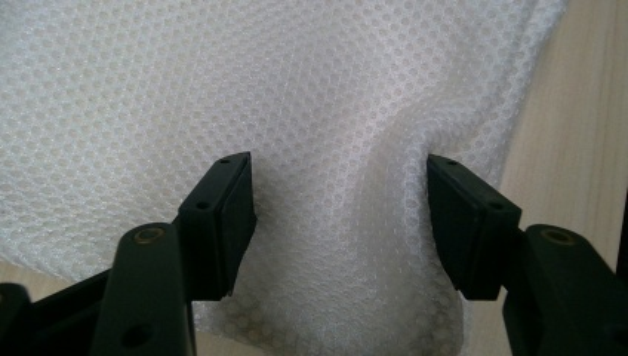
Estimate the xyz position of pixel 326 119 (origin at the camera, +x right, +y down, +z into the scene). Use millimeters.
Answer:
(4, -21, 113)

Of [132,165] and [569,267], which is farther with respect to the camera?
[132,165]

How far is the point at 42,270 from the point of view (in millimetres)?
103

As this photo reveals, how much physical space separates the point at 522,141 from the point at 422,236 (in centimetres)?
6.3

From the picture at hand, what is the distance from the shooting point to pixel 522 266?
6.9cm

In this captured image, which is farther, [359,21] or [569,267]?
[359,21]

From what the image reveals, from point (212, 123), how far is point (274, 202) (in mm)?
39

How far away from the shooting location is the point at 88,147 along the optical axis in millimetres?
115

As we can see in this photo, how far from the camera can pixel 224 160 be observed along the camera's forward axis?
9.5 cm

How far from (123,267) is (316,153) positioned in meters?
0.067

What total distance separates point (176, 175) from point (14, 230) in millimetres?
54

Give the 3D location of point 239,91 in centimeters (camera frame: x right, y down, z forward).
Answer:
(-3.1, -3.5, 13.1)

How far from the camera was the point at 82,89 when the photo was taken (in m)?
0.132

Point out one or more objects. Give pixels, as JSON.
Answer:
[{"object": "white mesh cloth", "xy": [311, 126]}]

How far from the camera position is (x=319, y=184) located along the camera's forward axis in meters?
0.108

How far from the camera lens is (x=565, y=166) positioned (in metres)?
0.121

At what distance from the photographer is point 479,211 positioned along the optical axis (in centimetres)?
7.2

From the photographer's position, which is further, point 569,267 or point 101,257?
point 101,257
